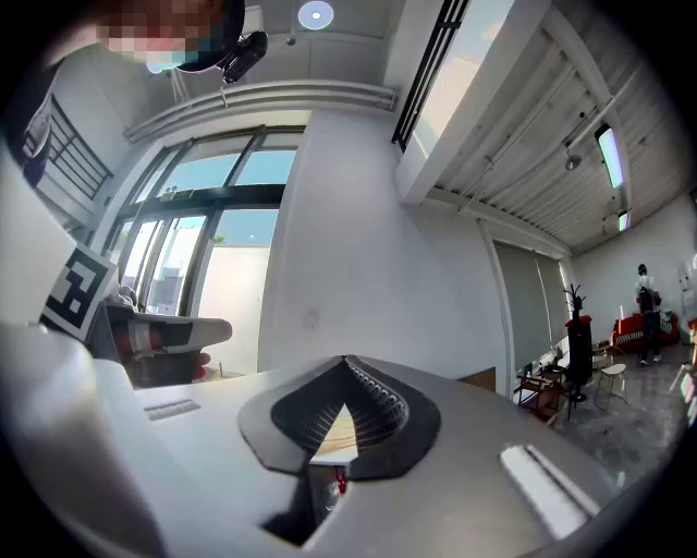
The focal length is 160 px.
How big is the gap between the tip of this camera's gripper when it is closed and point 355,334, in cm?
105.4

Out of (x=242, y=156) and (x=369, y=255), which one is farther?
(x=242, y=156)

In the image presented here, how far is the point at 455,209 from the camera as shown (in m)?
1.547

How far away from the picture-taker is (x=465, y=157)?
113.7 cm

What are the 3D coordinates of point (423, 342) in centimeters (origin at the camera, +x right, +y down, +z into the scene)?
(55.9, 50.6, 113.4)

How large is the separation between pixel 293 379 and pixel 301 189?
5.349ft

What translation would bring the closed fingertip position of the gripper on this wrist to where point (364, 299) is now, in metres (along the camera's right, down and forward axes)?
(0.117, 0.116, 1.073)

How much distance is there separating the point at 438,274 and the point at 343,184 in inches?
47.50

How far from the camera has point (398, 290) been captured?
123.2 cm

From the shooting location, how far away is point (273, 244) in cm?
118.8

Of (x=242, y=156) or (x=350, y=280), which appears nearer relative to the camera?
(x=350, y=280)

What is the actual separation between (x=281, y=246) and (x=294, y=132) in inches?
92.97

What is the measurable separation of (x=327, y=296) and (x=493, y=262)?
1.840m

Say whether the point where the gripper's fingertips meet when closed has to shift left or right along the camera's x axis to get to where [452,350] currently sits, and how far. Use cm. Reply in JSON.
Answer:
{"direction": "right", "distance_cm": 84.6}

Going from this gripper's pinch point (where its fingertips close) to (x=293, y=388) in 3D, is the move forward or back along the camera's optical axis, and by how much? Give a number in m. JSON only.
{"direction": "back", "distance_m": 0.039}

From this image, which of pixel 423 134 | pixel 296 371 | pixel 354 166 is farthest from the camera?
pixel 354 166

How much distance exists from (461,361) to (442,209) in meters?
1.491

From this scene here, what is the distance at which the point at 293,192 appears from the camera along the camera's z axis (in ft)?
4.483

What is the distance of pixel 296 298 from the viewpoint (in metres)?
1.121

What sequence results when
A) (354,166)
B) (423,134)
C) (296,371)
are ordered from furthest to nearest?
(354,166), (423,134), (296,371)

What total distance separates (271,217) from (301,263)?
0.814 metres

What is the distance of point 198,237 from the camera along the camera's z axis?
1.385m

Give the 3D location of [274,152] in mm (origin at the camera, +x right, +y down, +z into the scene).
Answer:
(-1065, -1782, 1918)

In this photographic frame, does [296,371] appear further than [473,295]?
No

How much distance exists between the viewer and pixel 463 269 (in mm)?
1394

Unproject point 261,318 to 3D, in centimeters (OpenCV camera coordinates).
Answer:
(-59.3, 29.2, 102.4)

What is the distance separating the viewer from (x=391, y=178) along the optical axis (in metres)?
1.594
